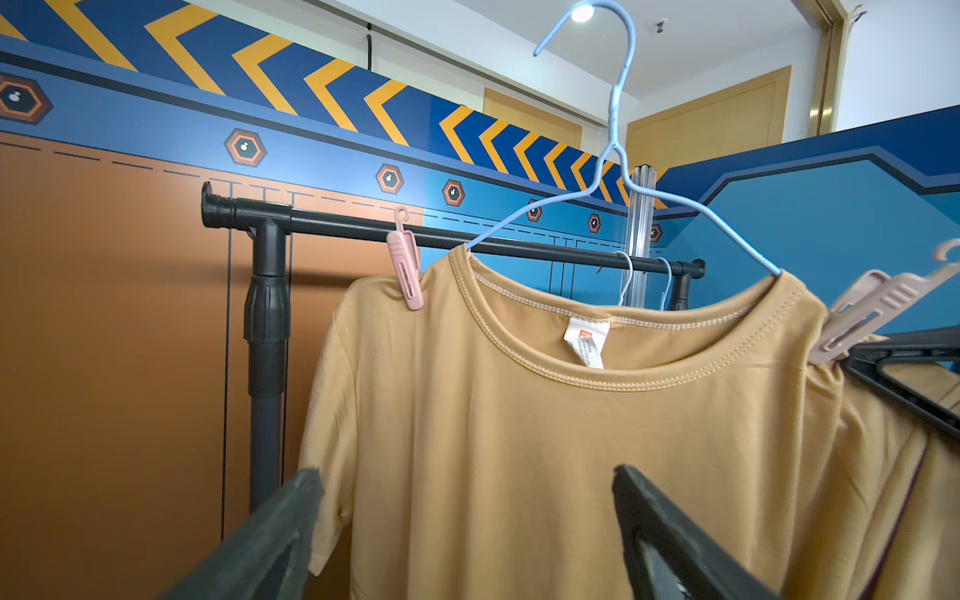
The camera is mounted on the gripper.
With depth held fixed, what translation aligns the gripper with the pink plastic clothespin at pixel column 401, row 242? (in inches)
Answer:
2.1 in to the left, 0.1 in up
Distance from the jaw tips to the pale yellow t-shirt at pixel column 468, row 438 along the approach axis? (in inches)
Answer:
4.7 in
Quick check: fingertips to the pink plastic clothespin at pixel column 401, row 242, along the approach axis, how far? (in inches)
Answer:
7.4 in
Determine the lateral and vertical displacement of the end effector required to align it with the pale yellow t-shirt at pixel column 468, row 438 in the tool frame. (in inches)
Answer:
0.1 in to the left, 4.7 in down
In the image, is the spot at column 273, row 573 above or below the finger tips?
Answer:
below
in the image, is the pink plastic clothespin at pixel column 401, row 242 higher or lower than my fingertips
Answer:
higher
